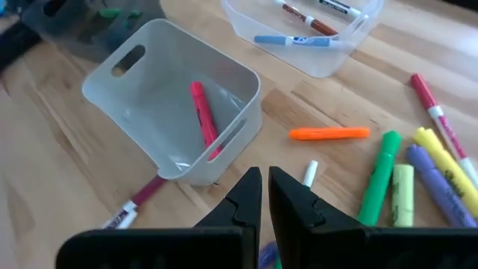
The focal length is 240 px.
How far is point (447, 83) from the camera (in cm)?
28.4
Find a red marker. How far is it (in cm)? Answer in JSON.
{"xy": [205, 116], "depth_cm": 31.5}
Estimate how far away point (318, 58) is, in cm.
33.5
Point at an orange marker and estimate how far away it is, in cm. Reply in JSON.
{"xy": [332, 133], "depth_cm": 28.0}
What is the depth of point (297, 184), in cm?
8.6
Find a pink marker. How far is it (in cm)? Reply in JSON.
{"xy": [429, 101], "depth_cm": 27.1}
